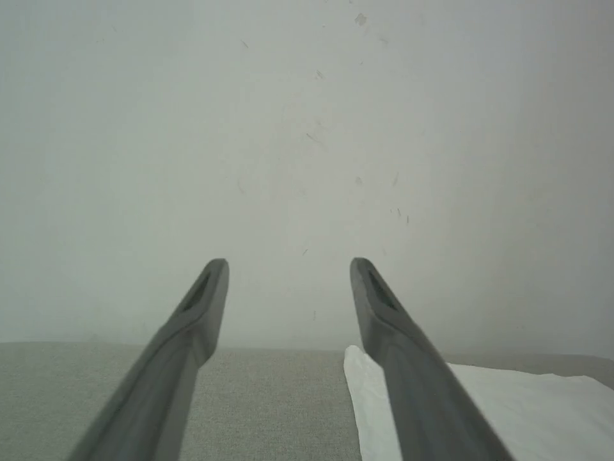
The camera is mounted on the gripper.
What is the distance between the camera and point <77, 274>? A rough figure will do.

Approx. 53 cm.

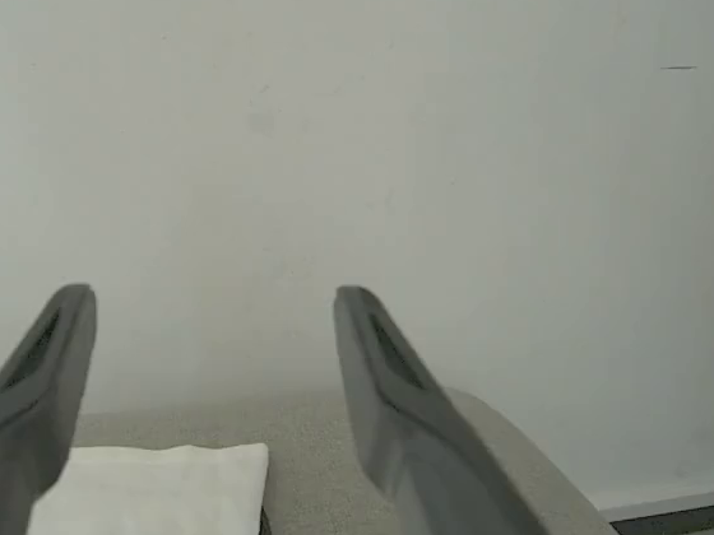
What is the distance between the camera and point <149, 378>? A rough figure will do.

Approx. 60 cm.

